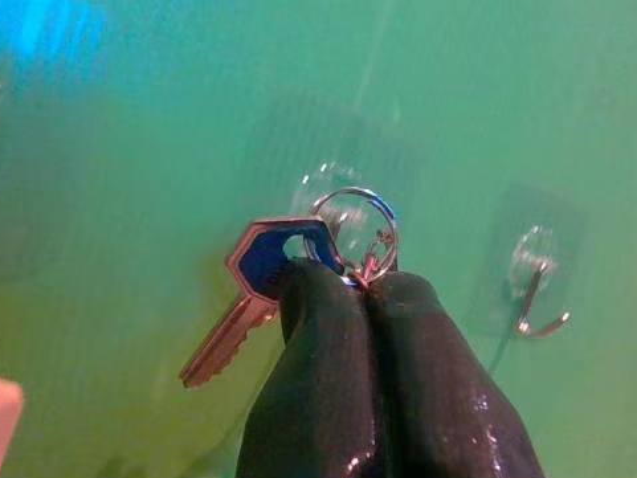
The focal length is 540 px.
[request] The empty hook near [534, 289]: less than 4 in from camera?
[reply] no
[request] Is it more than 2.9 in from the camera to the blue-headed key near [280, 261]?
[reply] yes
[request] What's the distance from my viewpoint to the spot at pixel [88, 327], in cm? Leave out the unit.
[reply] 11.9
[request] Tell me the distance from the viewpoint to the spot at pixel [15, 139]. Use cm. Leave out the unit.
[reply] 10.4
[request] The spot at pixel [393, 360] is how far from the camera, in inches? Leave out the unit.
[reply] 2.8
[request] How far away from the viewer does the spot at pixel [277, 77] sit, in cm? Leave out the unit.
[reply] 13.1
